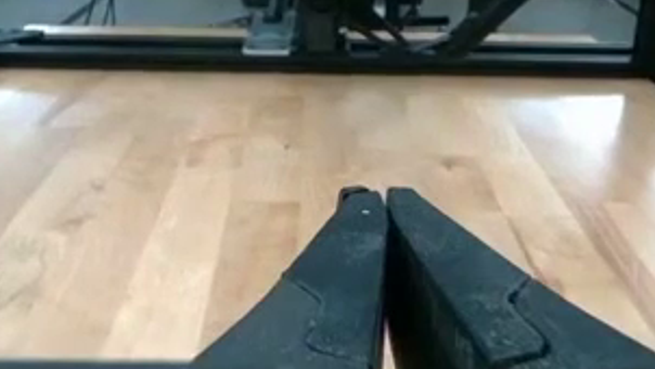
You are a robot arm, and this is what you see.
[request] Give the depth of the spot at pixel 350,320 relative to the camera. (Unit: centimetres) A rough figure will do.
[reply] 7
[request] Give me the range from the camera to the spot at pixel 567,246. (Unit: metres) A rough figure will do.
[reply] 0.45
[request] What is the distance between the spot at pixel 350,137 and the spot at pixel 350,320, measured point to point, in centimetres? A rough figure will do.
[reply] 53
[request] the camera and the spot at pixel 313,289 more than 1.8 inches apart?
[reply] yes
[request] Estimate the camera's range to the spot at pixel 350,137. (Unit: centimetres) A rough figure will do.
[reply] 60
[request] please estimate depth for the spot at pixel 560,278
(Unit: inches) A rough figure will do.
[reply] 16
